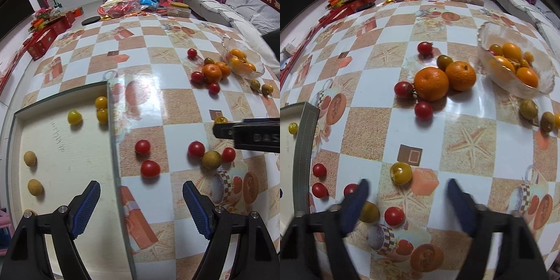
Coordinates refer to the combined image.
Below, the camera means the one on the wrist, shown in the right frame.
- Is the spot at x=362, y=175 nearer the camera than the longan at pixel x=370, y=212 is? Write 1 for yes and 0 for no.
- 0
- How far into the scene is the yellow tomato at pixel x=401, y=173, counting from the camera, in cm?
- 12.0 cm
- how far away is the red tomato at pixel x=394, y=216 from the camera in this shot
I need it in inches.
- 4.5 in
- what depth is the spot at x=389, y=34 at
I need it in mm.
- 189 mm
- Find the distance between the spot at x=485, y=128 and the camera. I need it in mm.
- 137 mm
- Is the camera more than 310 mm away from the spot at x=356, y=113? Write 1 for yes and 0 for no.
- 0
